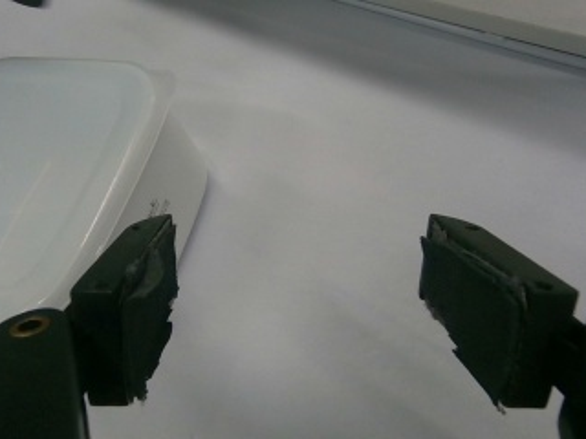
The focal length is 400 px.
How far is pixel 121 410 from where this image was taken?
0.537 feet

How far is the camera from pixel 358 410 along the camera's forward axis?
145mm

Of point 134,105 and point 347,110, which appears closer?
point 134,105

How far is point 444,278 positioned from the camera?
0.301 ft

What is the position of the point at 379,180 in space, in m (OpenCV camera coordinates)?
(0.039, -0.018, 0.182)

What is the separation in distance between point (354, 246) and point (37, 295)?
0.120 m

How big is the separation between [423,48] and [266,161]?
0.099 metres

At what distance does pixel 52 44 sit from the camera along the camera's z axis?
29.0cm

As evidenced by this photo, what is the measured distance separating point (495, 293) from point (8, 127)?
0.606 feet

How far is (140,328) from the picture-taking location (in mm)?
71

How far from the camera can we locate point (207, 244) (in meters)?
0.188

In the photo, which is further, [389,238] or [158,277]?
[389,238]

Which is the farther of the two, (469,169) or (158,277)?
(469,169)

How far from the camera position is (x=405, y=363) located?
14.8cm

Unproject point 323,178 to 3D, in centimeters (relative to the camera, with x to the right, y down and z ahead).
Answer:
(1.4, -1.9, 18.9)

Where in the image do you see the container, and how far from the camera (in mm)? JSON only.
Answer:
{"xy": [15, 174], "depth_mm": 146}

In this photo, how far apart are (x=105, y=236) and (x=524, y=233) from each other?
6.16 inches

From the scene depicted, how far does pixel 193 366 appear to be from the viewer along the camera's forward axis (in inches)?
6.48
